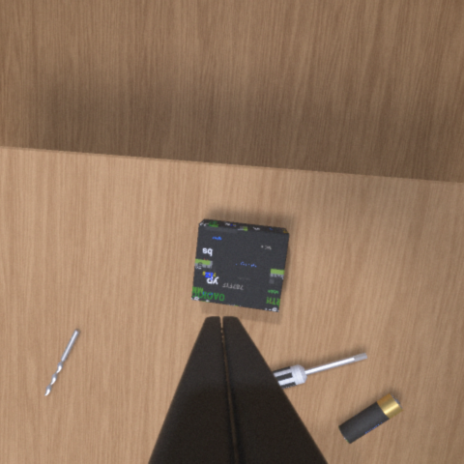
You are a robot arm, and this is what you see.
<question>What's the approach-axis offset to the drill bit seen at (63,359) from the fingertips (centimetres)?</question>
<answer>Only counting the approach direction, the drill bit seen at (63,359) is forward of the fingertip plane by 13.7 centimetres.</answer>
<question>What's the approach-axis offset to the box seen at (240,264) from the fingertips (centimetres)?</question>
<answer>Only counting the approach direction, the box seen at (240,264) is forward of the fingertip plane by 11.9 centimetres.</answer>
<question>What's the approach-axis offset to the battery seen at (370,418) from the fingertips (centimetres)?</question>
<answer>Only counting the approach direction, the battery seen at (370,418) is forward of the fingertip plane by 8.7 centimetres.</answer>
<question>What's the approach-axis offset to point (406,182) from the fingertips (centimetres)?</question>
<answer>Only counting the approach direction, point (406,182) is forward of the fingertip plane by 15.0 centimetres.</answer>
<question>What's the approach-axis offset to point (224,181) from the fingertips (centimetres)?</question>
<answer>Only counting the approach direction, point (224,181) is forward of the fingertip plane by 16.9 centimetres.</answer>
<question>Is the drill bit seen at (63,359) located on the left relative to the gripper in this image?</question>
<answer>yes</answer>
